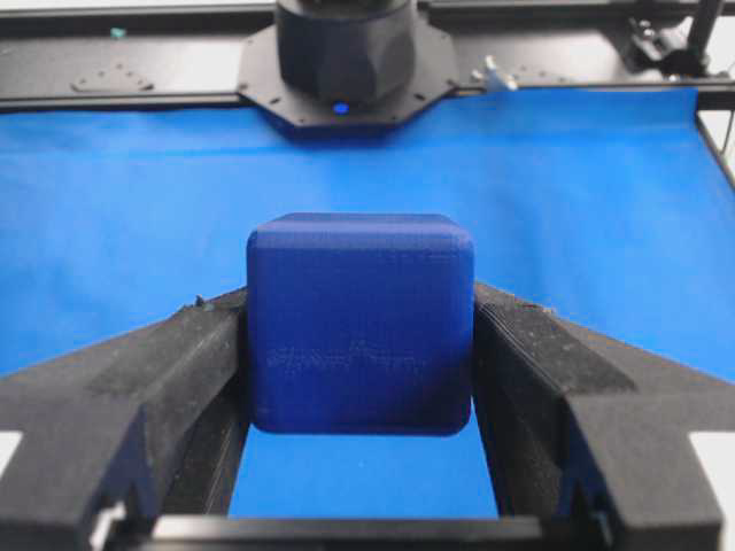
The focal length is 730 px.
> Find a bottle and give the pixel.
no bottle in view
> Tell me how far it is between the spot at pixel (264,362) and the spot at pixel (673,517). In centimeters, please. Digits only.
7.8
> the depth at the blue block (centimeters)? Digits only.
13.7
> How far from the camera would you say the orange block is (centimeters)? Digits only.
can't see any orange block
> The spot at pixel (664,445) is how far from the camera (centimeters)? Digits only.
8.7
